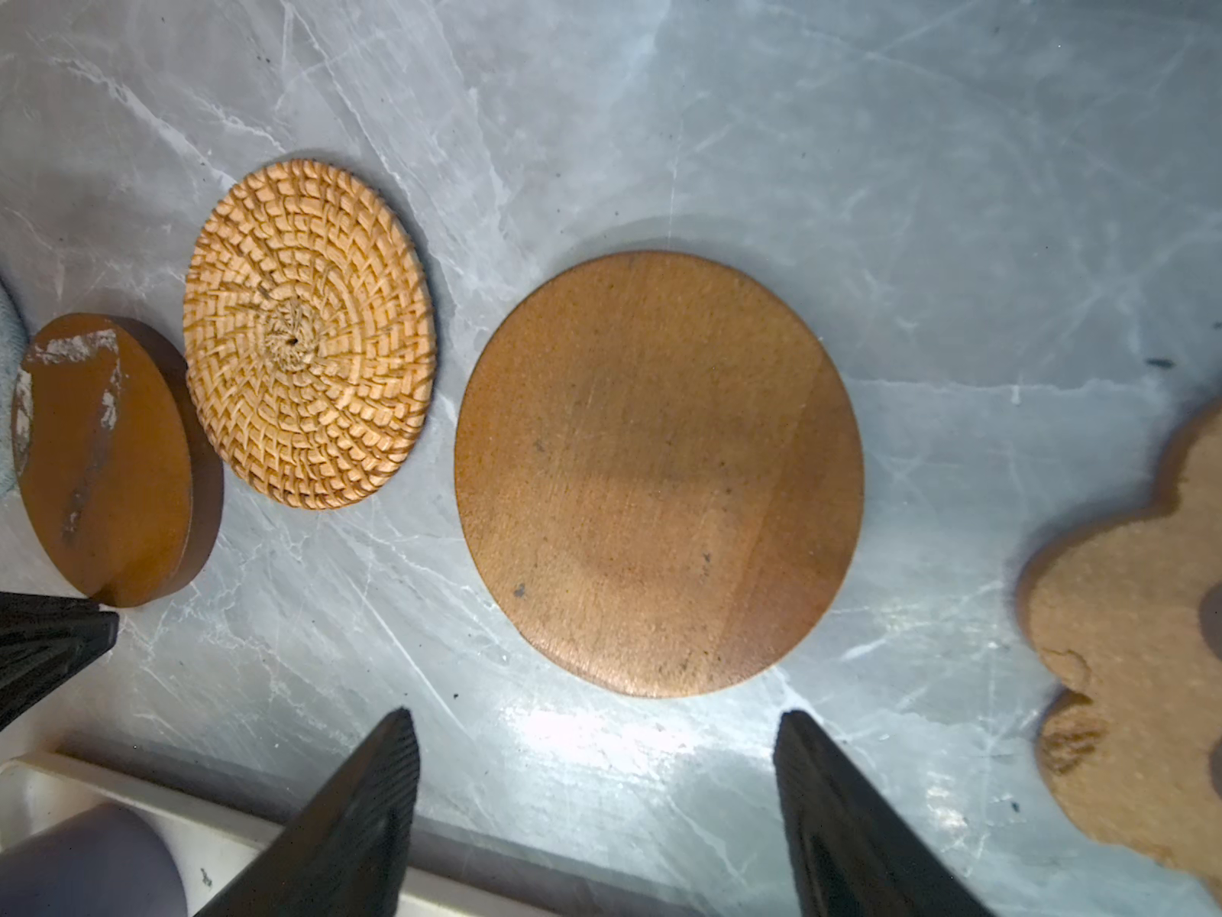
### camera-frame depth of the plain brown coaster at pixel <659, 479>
Approx. 13.4 centimeters

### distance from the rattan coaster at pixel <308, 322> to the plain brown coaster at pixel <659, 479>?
Approx. 12.7 centimeters

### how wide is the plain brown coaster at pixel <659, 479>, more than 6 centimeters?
Yes

